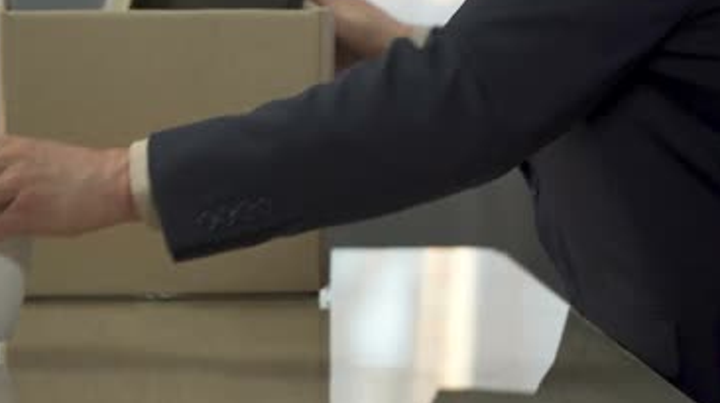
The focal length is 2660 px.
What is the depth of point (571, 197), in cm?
254.0
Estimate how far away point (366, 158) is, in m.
2.279
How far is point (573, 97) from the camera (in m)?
2.309
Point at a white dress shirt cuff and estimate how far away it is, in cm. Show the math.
Location: (142, 183)
Edge pixels: (136, 142), (150, 227)
Size in the image = sqrt((150 - 136)^2 + (227 - 142)^2) = 86 px
True size: about 7.5 cm
Depth = focal length * true size / size in the image = 2660 * 7.5 / 86 = 232.0 cm
